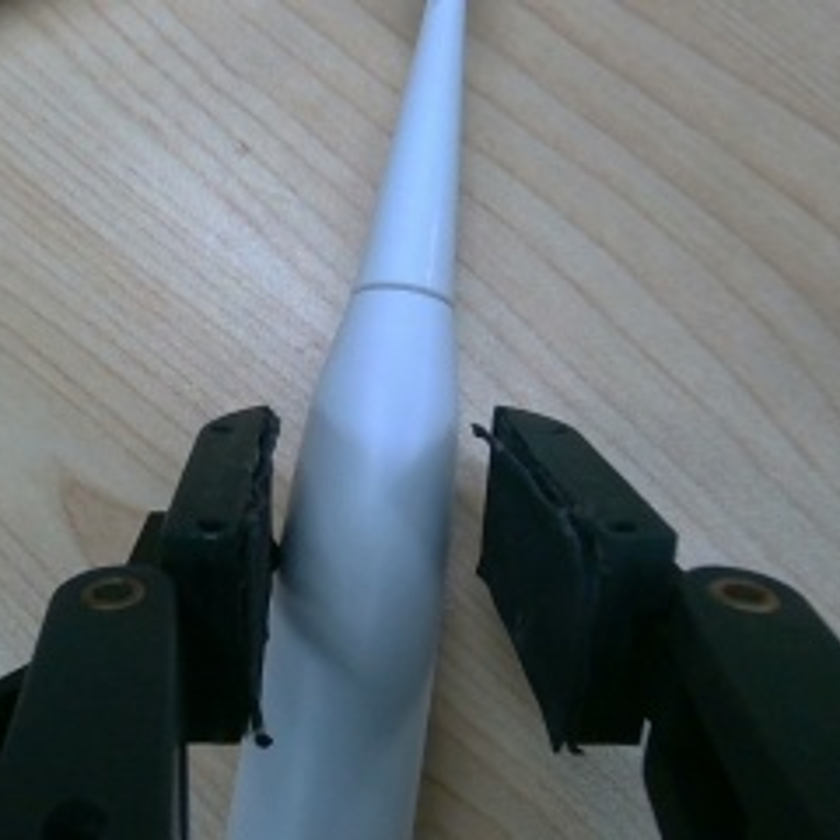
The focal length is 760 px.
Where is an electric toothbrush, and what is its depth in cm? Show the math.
Location: (372, 526)
Opposite edges: (308, 413), (456, 439)
Apparent size = √((456 - 308)² + (439 - 413)²) = 150 px
Actual size ≈ 1.9 cm
Distance = focal length · actual size / apparent size = 760 · 1.9 / 150 = 9.6 cm
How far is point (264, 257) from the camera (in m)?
0.14
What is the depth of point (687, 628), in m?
0.07
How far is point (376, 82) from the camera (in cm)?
13.9
